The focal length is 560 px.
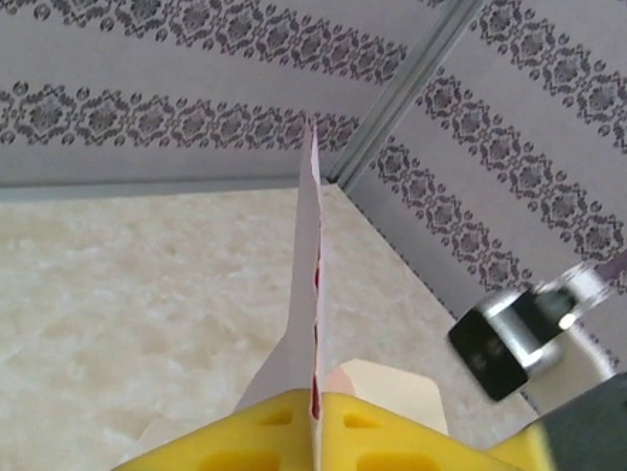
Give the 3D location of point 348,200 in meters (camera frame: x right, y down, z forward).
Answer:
(0.056, -0.056, 0.895)

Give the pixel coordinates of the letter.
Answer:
(307, 284)

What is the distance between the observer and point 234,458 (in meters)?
0.073

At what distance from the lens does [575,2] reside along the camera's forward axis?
709mm

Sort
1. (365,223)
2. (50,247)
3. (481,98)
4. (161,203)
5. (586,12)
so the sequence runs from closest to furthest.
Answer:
(50,247)
(161,203)
(586,12)
(481,98)
(365,223)

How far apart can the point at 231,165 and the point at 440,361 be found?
0.381m

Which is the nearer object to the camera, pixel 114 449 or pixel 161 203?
pixel 114 449

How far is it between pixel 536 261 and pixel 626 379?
636 mm

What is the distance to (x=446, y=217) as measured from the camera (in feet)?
2.832

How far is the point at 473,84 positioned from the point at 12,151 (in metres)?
0.611

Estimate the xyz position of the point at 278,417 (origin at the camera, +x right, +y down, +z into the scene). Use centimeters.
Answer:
(-0.5, 2.7, 8.3)

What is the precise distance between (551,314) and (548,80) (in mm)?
587

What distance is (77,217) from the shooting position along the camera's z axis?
56.1 centimetres

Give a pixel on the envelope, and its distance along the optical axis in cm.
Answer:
(397, 393), 62.1 cm

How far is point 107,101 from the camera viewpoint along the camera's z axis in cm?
57.1

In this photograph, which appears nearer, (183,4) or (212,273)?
(183,4)

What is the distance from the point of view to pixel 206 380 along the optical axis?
50.2cm

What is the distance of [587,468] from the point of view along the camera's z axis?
6.26 inches

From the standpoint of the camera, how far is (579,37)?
27.94 inches
